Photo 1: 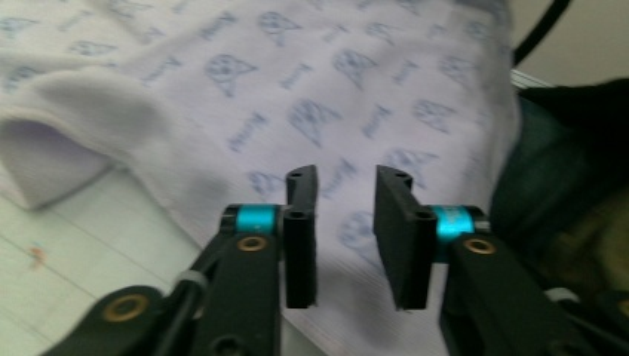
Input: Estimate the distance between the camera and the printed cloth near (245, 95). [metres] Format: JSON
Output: {"estimate_m": 0.198}
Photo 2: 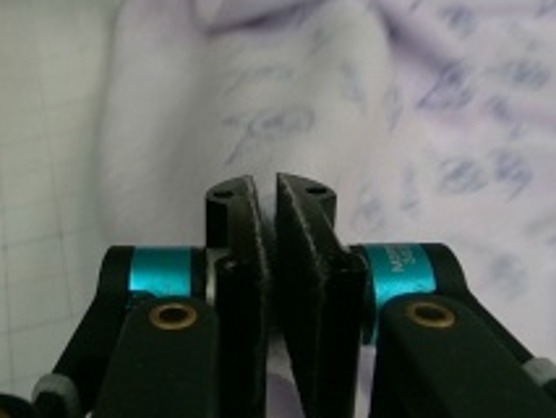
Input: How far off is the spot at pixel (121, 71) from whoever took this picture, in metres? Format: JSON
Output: {"estimate_m": 0.289}
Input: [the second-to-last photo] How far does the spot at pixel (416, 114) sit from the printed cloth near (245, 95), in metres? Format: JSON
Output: {"estimate_m": 0.107}
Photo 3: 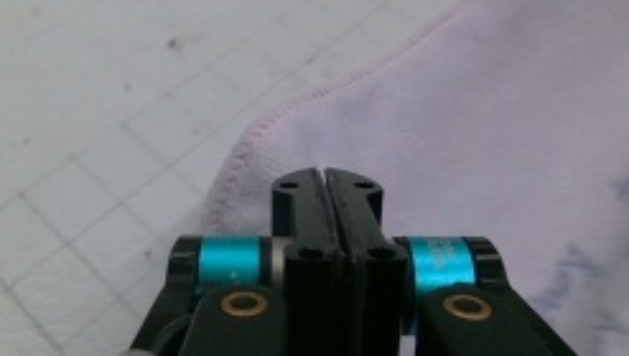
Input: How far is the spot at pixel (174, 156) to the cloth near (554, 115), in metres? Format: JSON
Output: {"estimate_m": 0.128}
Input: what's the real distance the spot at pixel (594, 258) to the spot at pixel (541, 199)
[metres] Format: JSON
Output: {"estimate_m": 0.023}
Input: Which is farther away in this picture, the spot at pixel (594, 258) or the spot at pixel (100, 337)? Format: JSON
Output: {"estimate": "spot at pixel (594, 258)"}
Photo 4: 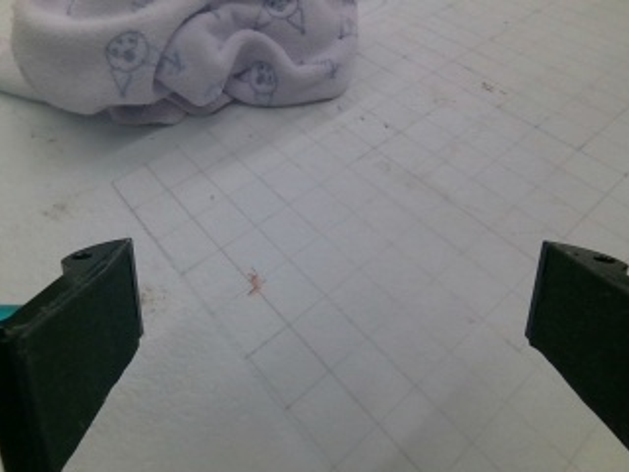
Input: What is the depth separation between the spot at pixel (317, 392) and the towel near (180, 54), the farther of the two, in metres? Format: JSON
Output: {"estimate_m": 0.057}
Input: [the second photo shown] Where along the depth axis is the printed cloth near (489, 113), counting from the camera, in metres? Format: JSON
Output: {"estimate_m": 0.292}
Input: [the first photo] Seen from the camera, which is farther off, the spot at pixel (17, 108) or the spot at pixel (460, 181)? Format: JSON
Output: {"estimate": "spot at pixel (460, 181)"}
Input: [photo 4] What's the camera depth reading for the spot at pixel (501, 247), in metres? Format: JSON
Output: {"estimate_m": 0.191}
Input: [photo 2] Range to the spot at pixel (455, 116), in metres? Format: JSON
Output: {"estimate_m": 0.289}
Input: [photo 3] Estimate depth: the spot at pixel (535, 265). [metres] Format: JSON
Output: {"estimate_m": 0.169}
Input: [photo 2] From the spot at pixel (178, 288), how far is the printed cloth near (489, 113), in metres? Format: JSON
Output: {"estimate_m": 0.246}
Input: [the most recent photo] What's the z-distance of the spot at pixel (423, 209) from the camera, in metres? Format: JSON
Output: {"estimate_m": 0.203}
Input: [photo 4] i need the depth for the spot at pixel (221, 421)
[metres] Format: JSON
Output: {"estimate_m": 0.144}
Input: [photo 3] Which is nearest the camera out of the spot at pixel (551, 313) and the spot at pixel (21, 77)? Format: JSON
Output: {"estimate": "spot at pixel (551, 313)"}
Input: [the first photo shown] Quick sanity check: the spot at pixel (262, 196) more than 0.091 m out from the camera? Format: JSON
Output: {"estimate": true}
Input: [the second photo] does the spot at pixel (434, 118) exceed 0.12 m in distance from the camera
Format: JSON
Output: {"estimate": true}
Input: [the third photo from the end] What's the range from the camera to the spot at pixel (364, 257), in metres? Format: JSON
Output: {"estimate_m": 0.089}
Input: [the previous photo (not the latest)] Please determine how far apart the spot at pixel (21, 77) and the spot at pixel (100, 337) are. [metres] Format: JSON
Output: {"estimate_m": 0.102}
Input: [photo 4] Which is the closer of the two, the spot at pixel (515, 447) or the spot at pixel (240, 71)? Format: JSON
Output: {"estimate": "spot at pixel (515, 447)"}
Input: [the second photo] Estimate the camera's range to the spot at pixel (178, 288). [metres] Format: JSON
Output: {"estimate_m": 0.084}
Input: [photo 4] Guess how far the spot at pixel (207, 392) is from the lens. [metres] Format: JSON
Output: {"estimate_m": 0.150}
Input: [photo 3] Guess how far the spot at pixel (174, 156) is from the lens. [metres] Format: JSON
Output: {"estimate_m": 0.176}
